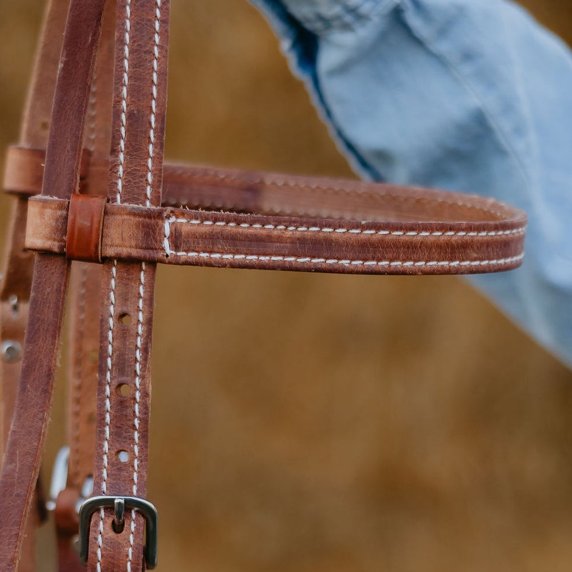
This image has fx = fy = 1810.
Can you estimate how wide the white stitched leather strap located at 290,238 actually is in centimeters? Reply in plain English.

Around 1.7 cm across.

Find the depth of the white stitched leather strap located at 290,238. (Unit: centimeters) Reply in plain English.

The camera is 55.4 cm from the white stitched leather strap located at 290,238.

